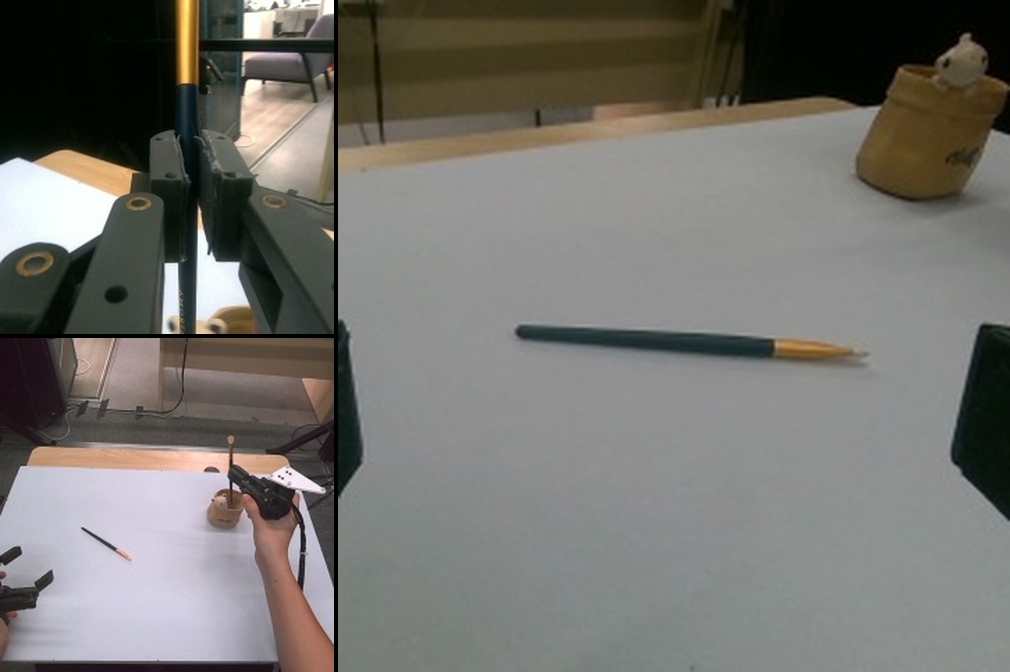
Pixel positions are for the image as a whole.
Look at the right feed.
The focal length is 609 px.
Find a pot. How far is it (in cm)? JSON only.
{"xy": [927, 135], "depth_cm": 40.5}
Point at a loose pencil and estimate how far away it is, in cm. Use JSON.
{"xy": [686, 342], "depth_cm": 25.6}
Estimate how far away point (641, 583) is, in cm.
17.1
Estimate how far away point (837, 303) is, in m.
0.303
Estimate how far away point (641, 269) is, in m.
0.312
